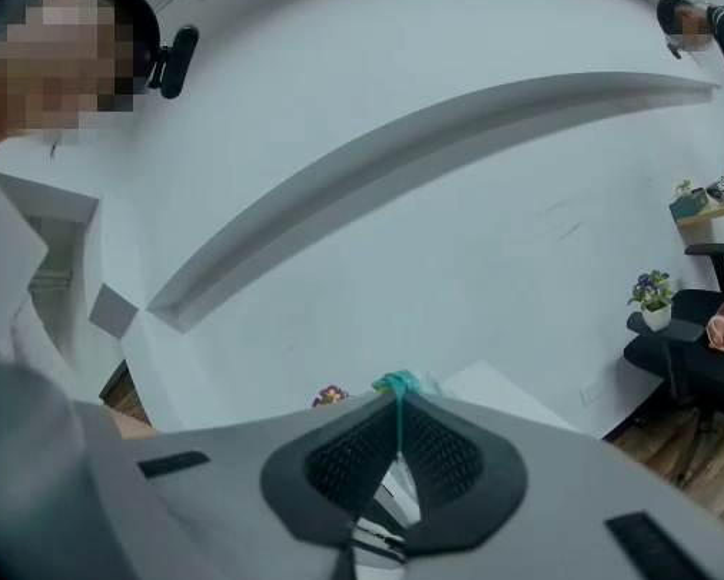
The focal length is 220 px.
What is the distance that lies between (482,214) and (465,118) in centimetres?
36.5

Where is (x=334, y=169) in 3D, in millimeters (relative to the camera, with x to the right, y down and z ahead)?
(-98, -384, 643)

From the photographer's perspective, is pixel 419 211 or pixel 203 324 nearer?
pixel 419 211

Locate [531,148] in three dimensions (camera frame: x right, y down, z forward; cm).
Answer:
(60.7, -52.8, 55.2)

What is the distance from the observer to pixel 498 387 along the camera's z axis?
397 mm

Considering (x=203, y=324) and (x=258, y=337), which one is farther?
(x=203, y=324)

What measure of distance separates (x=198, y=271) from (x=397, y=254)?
0.797m

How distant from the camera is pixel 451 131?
62.0cm

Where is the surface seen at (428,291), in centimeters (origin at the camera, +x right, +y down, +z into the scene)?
(20.8, 0.5, 65.5)

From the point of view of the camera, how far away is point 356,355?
0.713 meters

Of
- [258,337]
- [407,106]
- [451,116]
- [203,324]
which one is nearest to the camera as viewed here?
[407,106]

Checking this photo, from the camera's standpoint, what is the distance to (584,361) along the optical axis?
0.517 metres

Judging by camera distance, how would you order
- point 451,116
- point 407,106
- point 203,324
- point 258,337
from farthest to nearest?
point 203,324
point 258,337
point 451,116
point 407,106

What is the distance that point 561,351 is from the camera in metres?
0.543

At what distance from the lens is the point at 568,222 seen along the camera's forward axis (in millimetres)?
529

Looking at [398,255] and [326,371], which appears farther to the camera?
[326,371]

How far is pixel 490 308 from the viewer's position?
0.608 m

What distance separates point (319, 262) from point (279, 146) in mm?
405

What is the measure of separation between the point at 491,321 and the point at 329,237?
1.989 ft

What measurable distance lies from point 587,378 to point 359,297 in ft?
2.969

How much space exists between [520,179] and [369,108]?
55.7 centimetres

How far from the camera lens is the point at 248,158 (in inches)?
25.13

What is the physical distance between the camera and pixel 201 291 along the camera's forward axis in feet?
2.903
